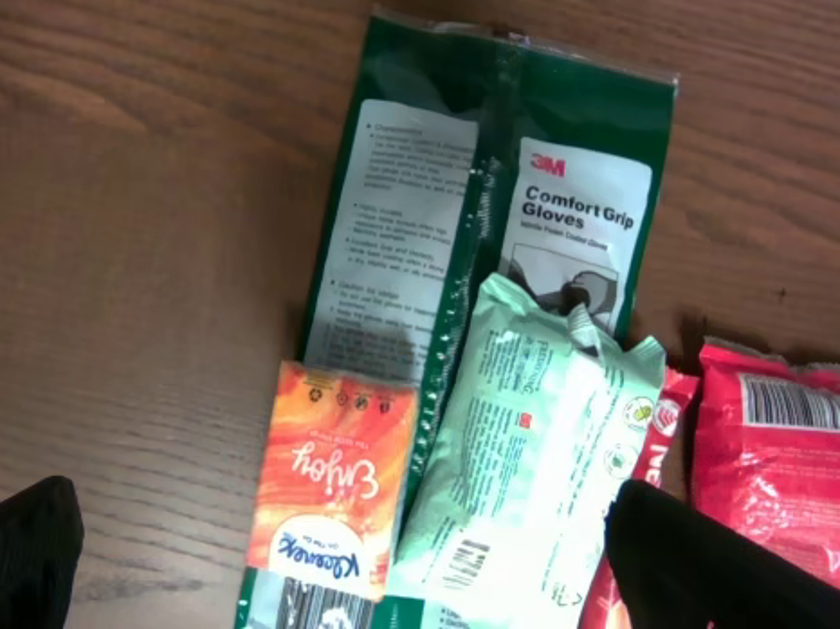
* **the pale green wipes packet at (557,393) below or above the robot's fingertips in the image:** above
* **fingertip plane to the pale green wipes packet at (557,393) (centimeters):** 10.8
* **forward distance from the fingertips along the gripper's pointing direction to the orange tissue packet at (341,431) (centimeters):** 9.3
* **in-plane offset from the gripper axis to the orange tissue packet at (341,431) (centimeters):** 0.1 right and 5.7 down
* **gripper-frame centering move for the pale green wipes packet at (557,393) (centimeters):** 8.0 right and 5.1 down
